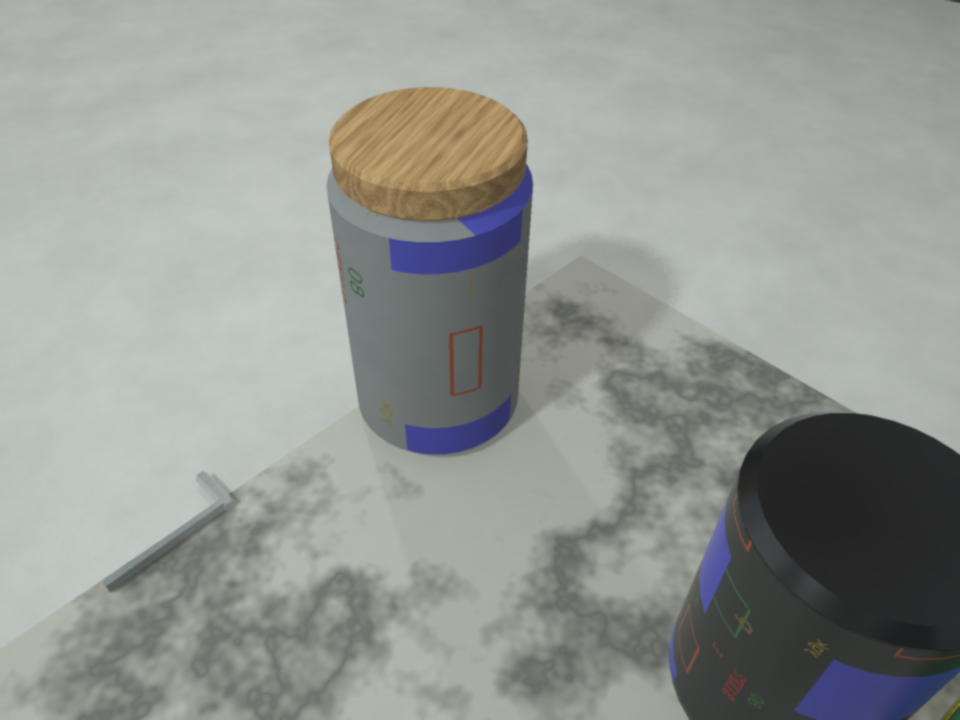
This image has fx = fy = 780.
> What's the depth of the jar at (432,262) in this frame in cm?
26.9
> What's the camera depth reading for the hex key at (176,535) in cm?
31.7
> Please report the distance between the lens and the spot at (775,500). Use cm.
20.7
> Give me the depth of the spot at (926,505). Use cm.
20.6
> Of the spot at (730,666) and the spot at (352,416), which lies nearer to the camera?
spot at (730,666)
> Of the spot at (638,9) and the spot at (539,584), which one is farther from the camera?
spot at (638,9)
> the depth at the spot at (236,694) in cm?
27.8
